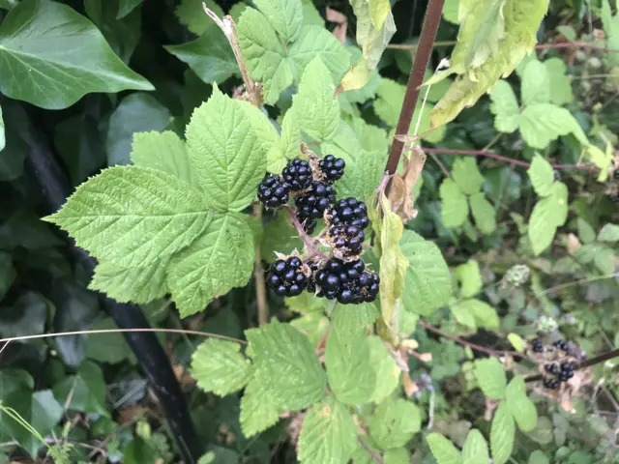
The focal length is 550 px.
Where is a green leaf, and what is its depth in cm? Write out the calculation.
Position in the image: (133, 215)
Edges: (44, 218), (209, 215)
Size in pixels = sqrt((209 - 44)^2 + (218 - 215)^2) = 165 px
Real size ≈ 6.1 cm
Distance from the camera = focal length * real size / size in pixels = 550 * 6.1 / 165 = 20.3 cm
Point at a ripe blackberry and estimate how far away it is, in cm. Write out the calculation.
Position in the image: (287, 277)
Edges: (282, 259), (291, 296)
Size in pixels = sqrt((291 - 282)^2 + (296 - 259)^2) = 38 px
Real size ≈ 1.4 cm
Distance from the camera = focal length * real size / size in pixels = 550 * 1.4 / 38 = 20.3 cm
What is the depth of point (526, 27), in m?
0.155
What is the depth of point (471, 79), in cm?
16.8
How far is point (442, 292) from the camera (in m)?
0.253
